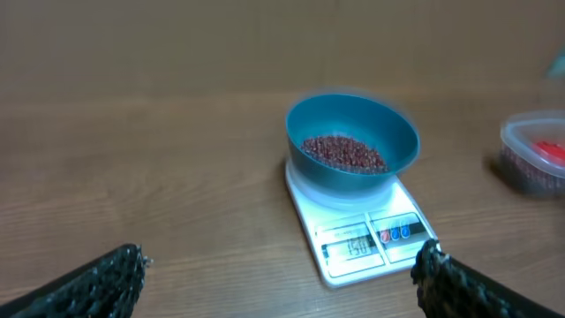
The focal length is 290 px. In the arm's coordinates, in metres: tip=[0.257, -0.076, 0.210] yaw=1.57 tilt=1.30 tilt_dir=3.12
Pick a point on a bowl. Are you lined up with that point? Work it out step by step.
Bowl: pixel (354, 132)
Where the gripper would land if it went straight down: below the image
Error right in the image ≈ 0.123 m
Error up in the image ≈ 0.312 m
Image right, in the arm's axes = (cos(yaw), sin(yaw)) = (cos(1.57), sin(1.57)) = (0.001, 1.000)
Image up, in the arm's axes = (-sin(yaw), cos(yaw)) = (-1.000, 0.001)
Move = error right · image right + error up · image up = 0.123 · (0.001, 1.000) + 0.312 · (-1.000, 0.001) = (-0.312, 0.123) m
Target = tip + move = (0.257, -0.076) + (-0.312, 0.123) = (-0.055, 0.047) m
Distance to move = √((-0.312)² + 0.123²) = 0.335 m
Lined up (within 0.02 m)? 0.335 ≥ 0.02, so no
